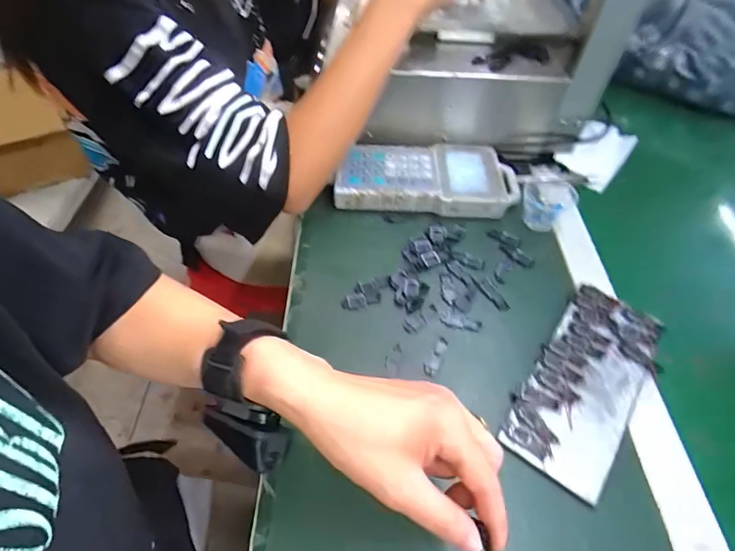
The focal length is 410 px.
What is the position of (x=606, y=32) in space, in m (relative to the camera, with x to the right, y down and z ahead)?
(0.246, -0.250, 0.424)

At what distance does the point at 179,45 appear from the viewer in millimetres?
398

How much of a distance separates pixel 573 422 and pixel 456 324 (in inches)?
5.01

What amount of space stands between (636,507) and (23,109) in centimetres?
150.1

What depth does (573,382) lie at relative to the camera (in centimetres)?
36.2

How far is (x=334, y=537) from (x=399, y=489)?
0.111 metres

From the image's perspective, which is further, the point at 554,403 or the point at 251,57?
the point at 251,57

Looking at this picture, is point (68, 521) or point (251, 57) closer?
point (68, 521)

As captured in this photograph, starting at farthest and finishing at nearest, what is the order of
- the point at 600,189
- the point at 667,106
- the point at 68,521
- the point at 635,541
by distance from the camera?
1. the point at 667,106
2. the point at 600,189
3. the point at 635,541
4. the point at 68,521

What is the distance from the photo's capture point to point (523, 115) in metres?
0.513

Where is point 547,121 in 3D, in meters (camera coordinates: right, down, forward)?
(0.226, -0.194, 0.518)

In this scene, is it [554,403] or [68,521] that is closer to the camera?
[68,521]

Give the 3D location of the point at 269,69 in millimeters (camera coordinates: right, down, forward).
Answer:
(-179, -375, 749)

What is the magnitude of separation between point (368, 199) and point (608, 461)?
13.62 inches

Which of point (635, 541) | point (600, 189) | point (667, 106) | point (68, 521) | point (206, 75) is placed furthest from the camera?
point (667, 106)

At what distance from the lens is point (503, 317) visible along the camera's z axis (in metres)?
0.406

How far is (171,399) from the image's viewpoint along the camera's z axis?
3.420ft

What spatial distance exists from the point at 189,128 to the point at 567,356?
0.424m

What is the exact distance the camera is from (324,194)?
1.658 feet

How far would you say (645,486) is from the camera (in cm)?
31.5

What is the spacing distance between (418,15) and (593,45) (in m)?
0.200

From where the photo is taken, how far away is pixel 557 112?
507mm

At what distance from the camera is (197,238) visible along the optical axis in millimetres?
674
